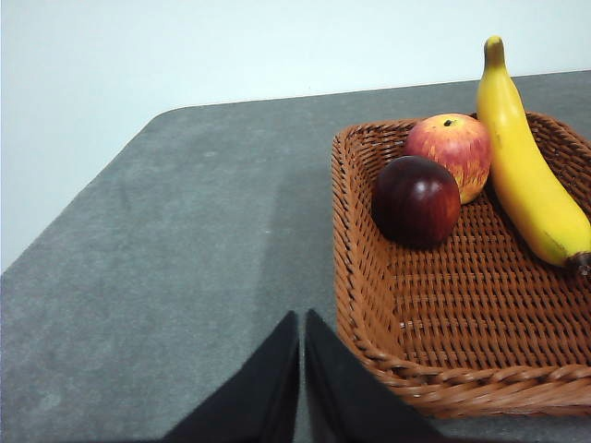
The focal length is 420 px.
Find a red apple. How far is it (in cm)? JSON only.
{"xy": [450, 152], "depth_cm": 32.0}
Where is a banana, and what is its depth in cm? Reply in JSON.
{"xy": [526, 175], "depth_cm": 31.1}
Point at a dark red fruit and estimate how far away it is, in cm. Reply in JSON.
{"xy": [416, 200], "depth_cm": 28.7}
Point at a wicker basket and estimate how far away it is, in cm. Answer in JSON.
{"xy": [370, 341], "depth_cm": 18.5}
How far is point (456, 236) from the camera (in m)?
0.323
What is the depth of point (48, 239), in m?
0.396
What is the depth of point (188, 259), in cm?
34.9
